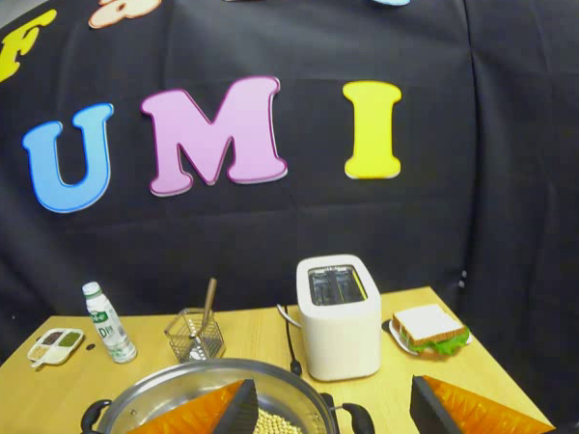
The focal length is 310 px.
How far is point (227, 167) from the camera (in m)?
0.75
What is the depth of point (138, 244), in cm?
76.7
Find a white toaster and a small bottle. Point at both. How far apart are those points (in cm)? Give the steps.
White toaster: at (339, 295), depth ≈ 48.3 cm
Small bottle: at (107, 324), depth ≈ 49.2 cm
Gap in the image plane ≈ 46.8 cm
Depth gap = 49.2 - 48.3 = 0.9 cm
Distance = sqrt(gap in the image plane^2 + depth gap^2) = sqrt(46.8^2 + 0.9^2) = 46.8 cm
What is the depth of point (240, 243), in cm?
83.0
